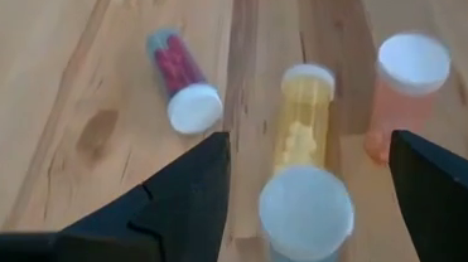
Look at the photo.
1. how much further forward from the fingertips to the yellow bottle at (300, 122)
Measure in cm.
8.8 centimeters
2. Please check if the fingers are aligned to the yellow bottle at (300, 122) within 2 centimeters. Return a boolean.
false
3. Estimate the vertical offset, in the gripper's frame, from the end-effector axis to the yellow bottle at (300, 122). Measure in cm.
down: 3.7 centimeters
